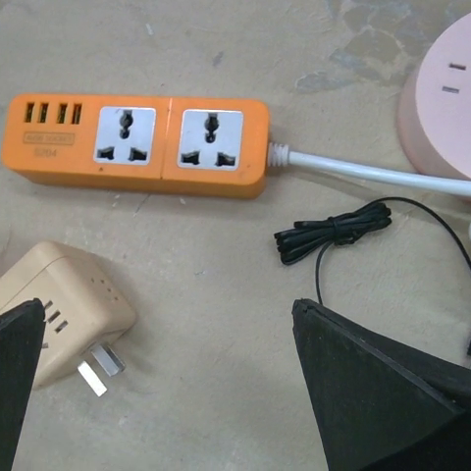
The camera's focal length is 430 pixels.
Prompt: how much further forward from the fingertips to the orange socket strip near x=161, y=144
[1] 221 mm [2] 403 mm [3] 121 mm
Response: [3]

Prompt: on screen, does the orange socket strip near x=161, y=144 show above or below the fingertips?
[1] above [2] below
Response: [1]

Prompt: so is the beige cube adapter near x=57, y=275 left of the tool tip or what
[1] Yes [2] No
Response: [1]

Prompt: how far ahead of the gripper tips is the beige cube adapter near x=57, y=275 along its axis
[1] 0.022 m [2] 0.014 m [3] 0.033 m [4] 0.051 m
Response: [4]

